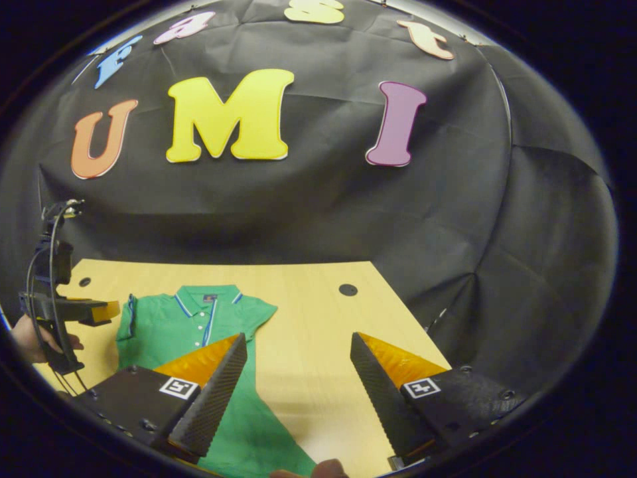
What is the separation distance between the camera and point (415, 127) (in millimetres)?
485

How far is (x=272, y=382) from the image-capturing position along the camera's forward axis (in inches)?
10.95

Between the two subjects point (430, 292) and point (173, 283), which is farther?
point (430, 292)

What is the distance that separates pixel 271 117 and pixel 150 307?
0.614 metres

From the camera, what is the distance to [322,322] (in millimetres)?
445

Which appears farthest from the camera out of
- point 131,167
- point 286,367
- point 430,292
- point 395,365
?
point 430,292

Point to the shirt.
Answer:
[192,324]

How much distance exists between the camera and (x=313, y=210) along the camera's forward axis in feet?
2.008

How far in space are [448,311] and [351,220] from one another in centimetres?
59.8

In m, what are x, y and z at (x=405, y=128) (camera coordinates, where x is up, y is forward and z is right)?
(0.348, 0.486, 0.249)

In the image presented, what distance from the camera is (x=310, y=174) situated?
546mm

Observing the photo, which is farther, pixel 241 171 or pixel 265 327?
pixel 241 171

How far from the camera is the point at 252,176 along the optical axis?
1.723 ft

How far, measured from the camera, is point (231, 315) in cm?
41.7

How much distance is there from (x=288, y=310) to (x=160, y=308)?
1.039 ft

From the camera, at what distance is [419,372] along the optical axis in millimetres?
82

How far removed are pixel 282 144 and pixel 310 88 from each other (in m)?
0.197

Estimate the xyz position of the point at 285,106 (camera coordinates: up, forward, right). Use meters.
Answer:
(0.381, 0.437, -0.073)
